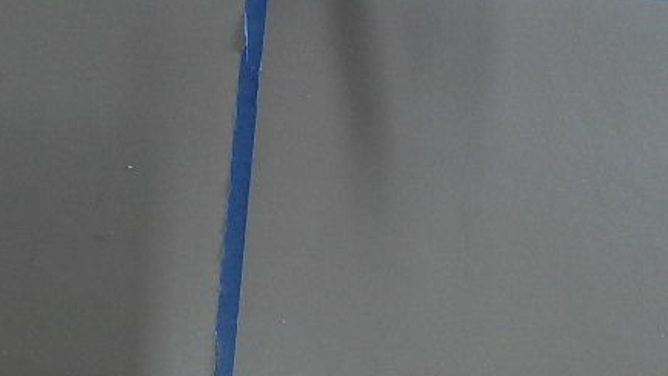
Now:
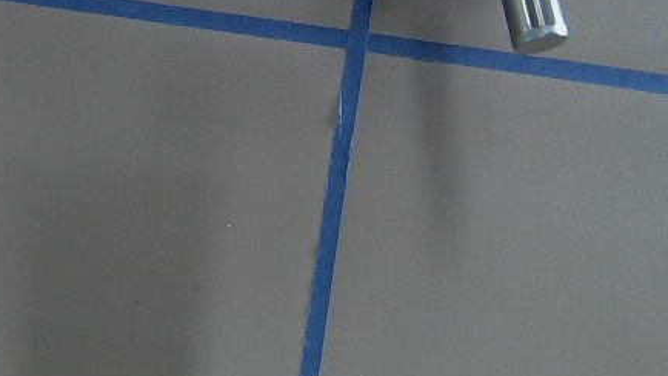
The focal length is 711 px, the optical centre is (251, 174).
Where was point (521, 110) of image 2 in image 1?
[445, 20]
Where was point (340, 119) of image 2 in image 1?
[247, 41]
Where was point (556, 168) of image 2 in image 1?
[486, 83]
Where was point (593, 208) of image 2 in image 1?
[528, 124]
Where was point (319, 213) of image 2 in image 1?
[228, 147]
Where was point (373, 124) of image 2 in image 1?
[283, 44]
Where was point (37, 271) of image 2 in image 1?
out of view
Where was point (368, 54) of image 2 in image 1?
out of view
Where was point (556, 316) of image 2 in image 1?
[492, 244]
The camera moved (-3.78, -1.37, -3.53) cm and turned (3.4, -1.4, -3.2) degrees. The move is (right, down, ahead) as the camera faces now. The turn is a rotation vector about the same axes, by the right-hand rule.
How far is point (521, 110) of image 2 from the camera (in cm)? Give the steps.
Same point in image 1: (445, 20)
Lens distortion: small
Without the rotation = (445, 20) rotated by (-3.4, 1.4, 3.2) degrees = (469, 74)
Shift in x = 469 - 521 = -52 px
Pixels from centre = 469 - 251 = 218 px
Depth = (focal length × move right - pixels from centre × move ahead) / shift = (711 × (-3.78) - 218 × (-3.53)) / (-52) = (-2687.58 - (-769.54)) / (-52) = -1918.04 / (-52) = 36.9 cm
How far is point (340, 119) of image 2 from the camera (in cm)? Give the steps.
Same point in image 1: (247, 41)
Lens distortion: small
Without the rotation = (247, 41) rotated by (-3.4, 1.4, 3.2) degrees = (271, 85)
Shift in x = 271 - 340 = -69 px
Pixels from centre = 271 - 251 = 20 px
Depth = (focal length × move right - pixels from centre × move ahead) / shift = (711 × (-3.78) - 20 × (-3.53)) / (-69) = (-2687.58 - (-70.6)) / (-69) = -2616.98 / (-69) = 37.9 cm
